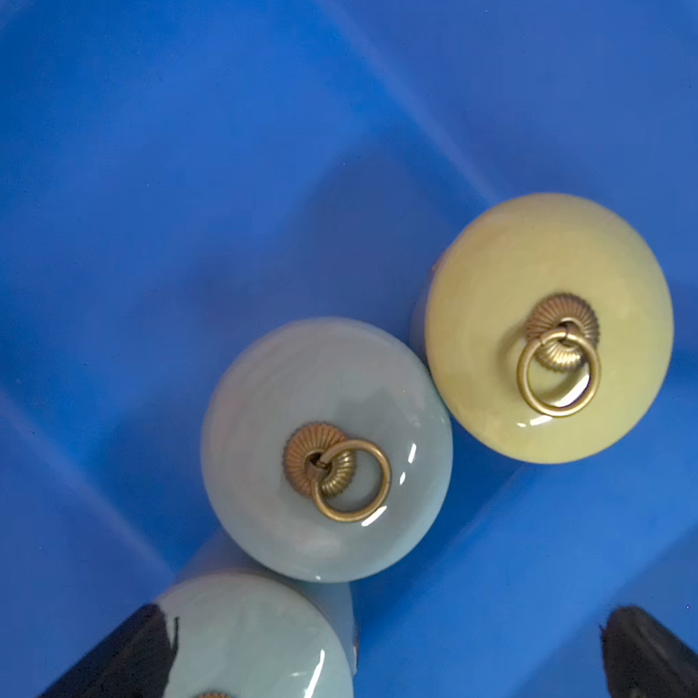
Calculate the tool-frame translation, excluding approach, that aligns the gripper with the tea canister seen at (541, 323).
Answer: 4.6 cm right and 3.9 cm up
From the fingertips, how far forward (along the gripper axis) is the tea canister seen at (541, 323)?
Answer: About 6.4 cm
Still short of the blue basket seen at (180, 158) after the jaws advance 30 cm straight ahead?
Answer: No
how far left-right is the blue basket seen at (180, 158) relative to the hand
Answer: 10.1 cm left
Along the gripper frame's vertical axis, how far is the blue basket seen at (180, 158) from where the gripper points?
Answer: 7.4 cm up
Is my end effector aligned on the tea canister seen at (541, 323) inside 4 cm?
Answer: No
